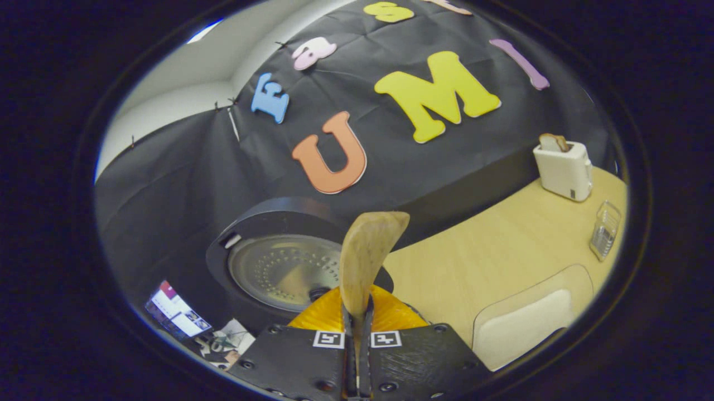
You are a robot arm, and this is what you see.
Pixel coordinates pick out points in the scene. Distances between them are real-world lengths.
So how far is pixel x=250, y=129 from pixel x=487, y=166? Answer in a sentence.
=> The distance separating pixel x=250, y=129 and pixel x=487, y=166 is roughly 115.6 centimetres.
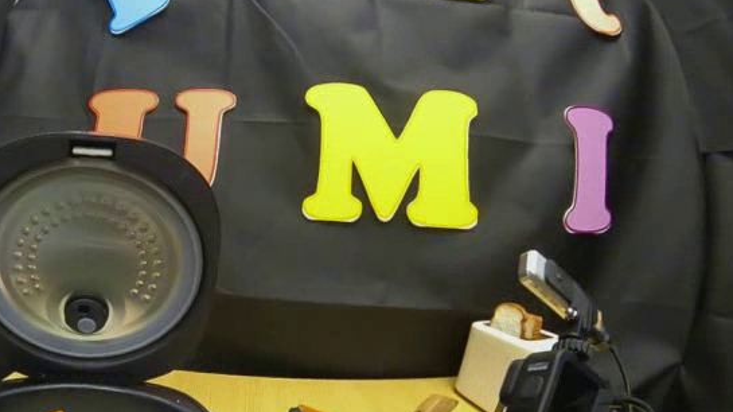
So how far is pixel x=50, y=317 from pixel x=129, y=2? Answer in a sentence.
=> The distance separating pixel x=50, y=317 and pixel x=129, y=2 is roughly 85.2 centimetres.
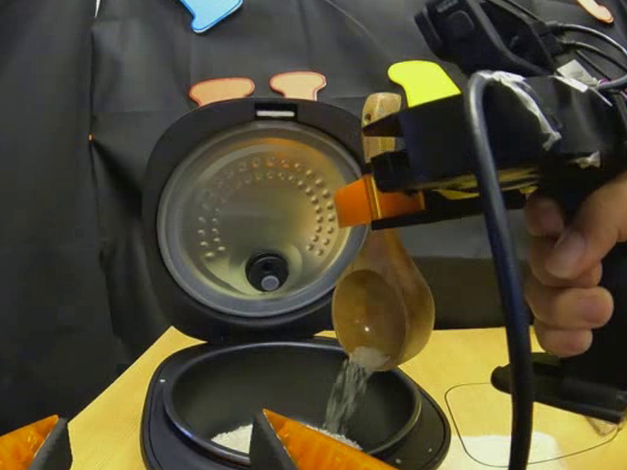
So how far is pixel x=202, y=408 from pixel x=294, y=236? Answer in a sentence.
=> The distance separating pixel x=202, y=408 and pixel x=294, y=236 is roughly 19.1 centimetres.
